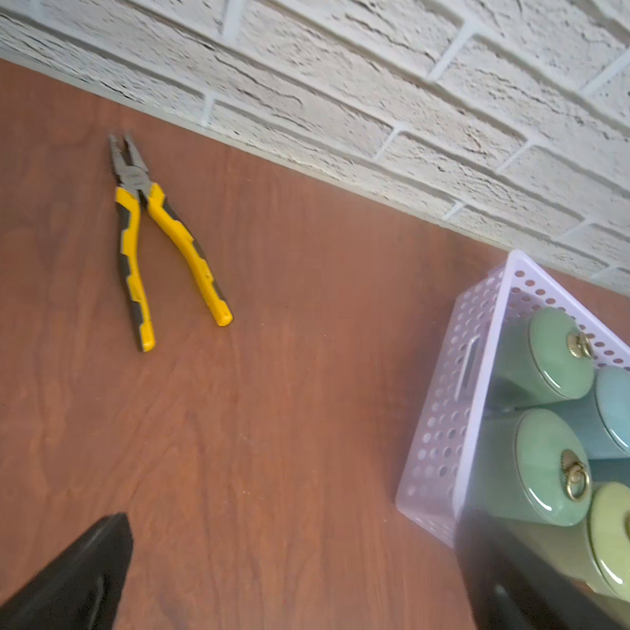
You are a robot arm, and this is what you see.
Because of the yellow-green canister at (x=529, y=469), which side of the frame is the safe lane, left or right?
Left

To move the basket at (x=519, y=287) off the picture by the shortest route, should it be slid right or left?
Right

